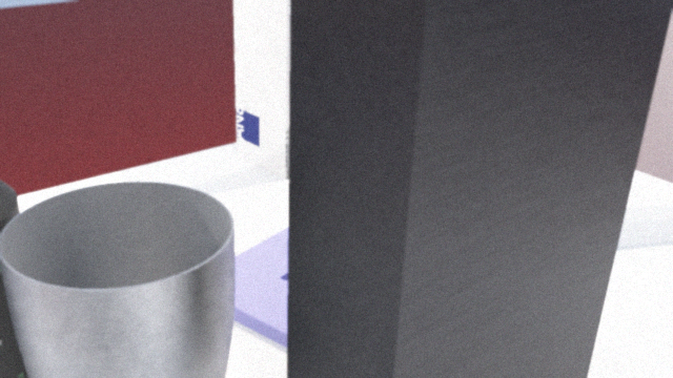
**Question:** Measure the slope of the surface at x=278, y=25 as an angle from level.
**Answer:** 90 deg

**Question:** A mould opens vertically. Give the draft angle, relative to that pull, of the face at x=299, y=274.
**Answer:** 0 deg

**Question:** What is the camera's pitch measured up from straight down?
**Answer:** 65 deg

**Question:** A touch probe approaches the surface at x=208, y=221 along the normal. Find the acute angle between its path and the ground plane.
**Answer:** 0 deg

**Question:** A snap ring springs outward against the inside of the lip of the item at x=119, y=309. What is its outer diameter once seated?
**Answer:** 9.2 cm

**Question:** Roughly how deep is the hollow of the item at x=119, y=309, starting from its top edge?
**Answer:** 9.8 cm

